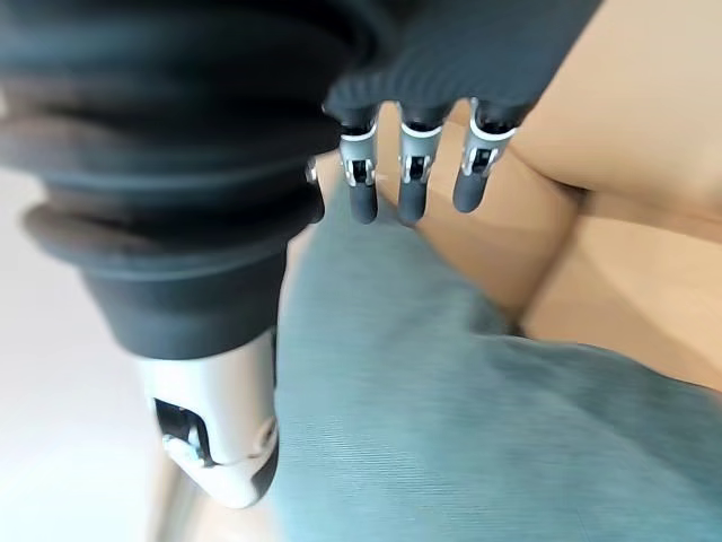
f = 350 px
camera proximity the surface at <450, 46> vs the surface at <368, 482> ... the surface at <450, 46>
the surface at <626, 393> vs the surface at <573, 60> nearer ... the surface at <626, 393>
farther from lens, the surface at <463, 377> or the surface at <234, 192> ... the surface at <463, 377>
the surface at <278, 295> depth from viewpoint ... 82 millimeters
